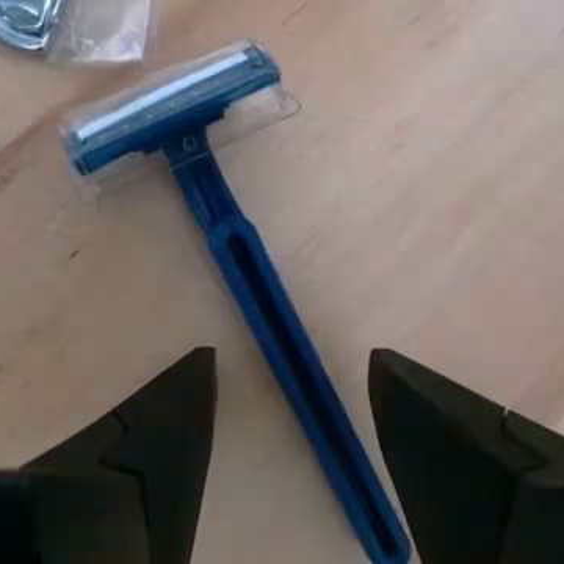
The off-center distance of the blue razor located at 213,204 from the gripper centerline is 1.7 centimeters left.
The axial distance from the jaws to the blue razor located at 213,204 is 0.7 centimeters.
